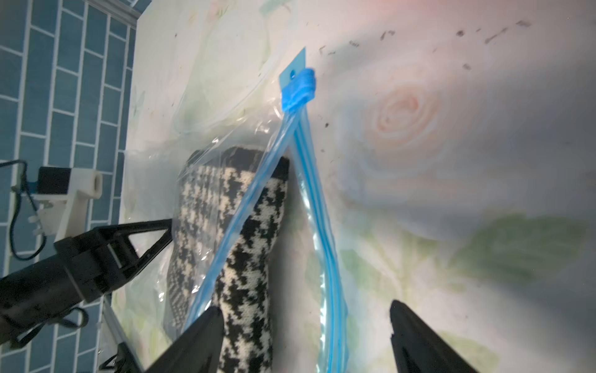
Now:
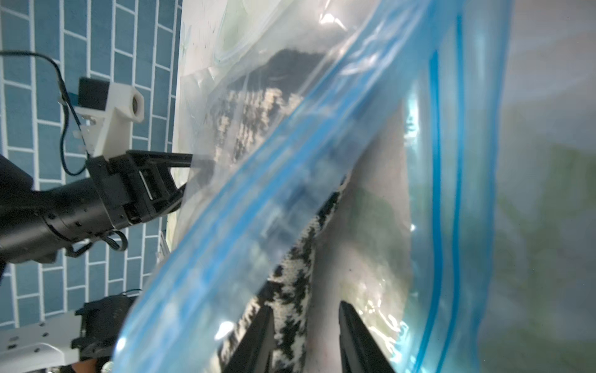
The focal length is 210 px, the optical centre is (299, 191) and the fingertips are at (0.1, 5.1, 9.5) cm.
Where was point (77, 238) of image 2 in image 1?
[32, 323]
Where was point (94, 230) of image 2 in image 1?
[53, 311]
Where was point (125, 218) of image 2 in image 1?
[96, 290]
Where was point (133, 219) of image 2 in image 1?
[103, 289]
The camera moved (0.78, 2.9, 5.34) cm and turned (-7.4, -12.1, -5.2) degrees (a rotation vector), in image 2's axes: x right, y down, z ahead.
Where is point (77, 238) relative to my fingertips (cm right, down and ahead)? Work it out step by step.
Same point in image 1: (32, 323)
Lens distortion: small
With the camera's turn undone = (32, 323) rotated by (7.4, 12.1, 5.2) degrees = (128, 250)
Shift in x = 128 − 77 = 51 px
Pixels from centre = 128 − 299 = -171 px
Depth = (focal length × move right − pixels from centre × move ahead) ÷ shift = (210 × 0.78 − (-171) × 5.34) ÷ 51 = (163.8 − (-913.14)) ÷ 51 = 1076.94 ÷ 51 = 21.1 cm
Right of the camera ≈ -22.5 cm
Down from the camera ≈ 4.4 cm
From the fingertips = (right, down, depth) − fingertips = (-22.5, 4.4, 21.1) − (0.1, 5.1, 9.5) = (-22.6, -0.7, 11.6) cm
Would closing now pinch that exact spot? no
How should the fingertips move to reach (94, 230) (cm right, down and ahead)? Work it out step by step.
Same point in image 1: (53, 311)
Lens distortion: small
With the camera's turn undone = (53, 311) rotated by (7.4, 12.1, 5.2) degrees = (141, 244)
Shift in x = 141 − 94 = 47 px
Pixels from centre = 141 − 299 = -158 px
Depth = (focal length × move right − pixels from centre × move ahead) ÷ shift = (210 × 0.78 − (-158) × 5.34) ÷ 47 = (163.8 − (-843.72)) ÷ 47 = 1007.52 ÷ 47 = 21.4 cm
Right of the camera ≈ -21.0 cm
Down from the camera ≈ 3.7 cm
From the fingertips = (right, down, depth) − fingertips = (-21.0, 3.7, 21.4) − (0.1, 5.1, 9.5) = (-21.1, -1.4, 11.9) cm
Would closing now pinch that exact spot? no
